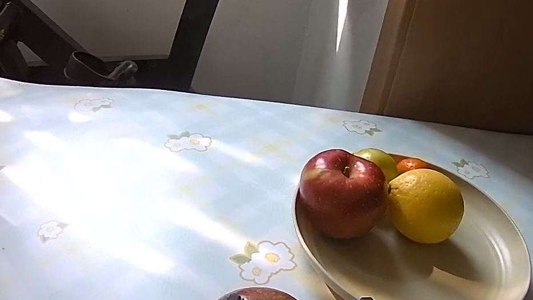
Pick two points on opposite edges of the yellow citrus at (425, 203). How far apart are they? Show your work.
Actual span ≈ 5.8 cm
Endpoints: (424, 244), (426, 169)
Apparent span = sqrt((426 - 424)^2 + (244 - 169)^2) = 75 px
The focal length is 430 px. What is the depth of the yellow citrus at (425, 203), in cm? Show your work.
Depth = focal length * actual span / apparent span = 430 * 5.8 / 75 = 33.3 cm
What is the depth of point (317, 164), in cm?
30.7
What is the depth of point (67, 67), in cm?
59.5
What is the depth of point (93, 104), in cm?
44.0
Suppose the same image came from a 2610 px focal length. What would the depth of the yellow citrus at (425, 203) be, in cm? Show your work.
Depth = focal length * actual span / apparent span = 2610 * 5.8 / 75 = 201.8 cm
